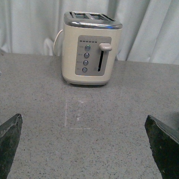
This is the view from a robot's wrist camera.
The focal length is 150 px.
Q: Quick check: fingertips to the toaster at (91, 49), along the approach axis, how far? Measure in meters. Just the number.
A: 0.309
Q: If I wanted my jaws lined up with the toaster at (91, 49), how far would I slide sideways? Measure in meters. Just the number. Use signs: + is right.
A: +0.049
